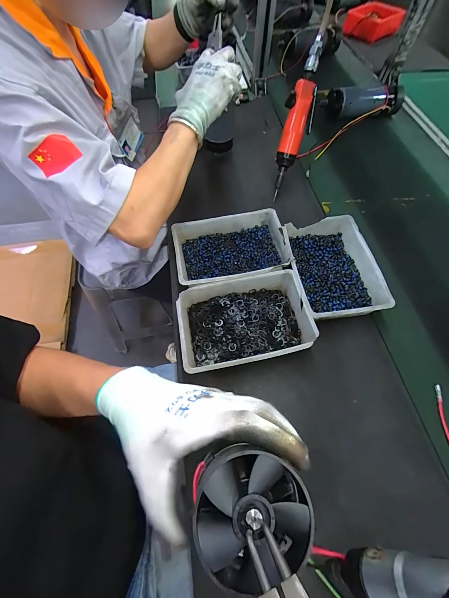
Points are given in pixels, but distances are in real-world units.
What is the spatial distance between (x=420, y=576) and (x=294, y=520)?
149 mm

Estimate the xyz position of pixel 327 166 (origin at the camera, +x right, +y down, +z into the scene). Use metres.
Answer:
(0.268, -0.346, 0.687)

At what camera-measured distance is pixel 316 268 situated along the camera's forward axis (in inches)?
19.96

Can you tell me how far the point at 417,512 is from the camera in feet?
1.121

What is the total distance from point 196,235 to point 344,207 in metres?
0.363

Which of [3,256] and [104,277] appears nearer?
[104,277]

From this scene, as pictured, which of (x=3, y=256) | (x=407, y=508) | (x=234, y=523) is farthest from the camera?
(x=3, y=256)

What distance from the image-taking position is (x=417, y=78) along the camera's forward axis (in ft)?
3.014

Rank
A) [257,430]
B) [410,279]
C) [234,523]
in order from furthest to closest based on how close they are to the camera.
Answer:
[410,279], [257,430], [234,523]

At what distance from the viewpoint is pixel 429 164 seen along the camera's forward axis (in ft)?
2.277

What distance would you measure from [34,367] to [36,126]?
1.012ft

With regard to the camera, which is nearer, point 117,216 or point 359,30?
point 117,216

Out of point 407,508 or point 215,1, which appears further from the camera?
point 215,1

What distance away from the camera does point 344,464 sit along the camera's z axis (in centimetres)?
36.9

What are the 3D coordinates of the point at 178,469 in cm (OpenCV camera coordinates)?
(-3.8, 13.9, 21.4)

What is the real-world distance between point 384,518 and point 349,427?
108 millimetres

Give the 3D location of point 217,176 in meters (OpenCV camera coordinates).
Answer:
(-0.020, -0.343, 0.738)

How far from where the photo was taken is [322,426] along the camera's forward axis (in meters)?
0.392

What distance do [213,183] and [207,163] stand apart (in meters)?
0.067

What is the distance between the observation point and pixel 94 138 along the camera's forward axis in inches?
14.93

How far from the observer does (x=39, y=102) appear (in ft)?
1.125

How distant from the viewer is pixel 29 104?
0.338 m

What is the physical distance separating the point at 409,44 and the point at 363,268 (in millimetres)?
870
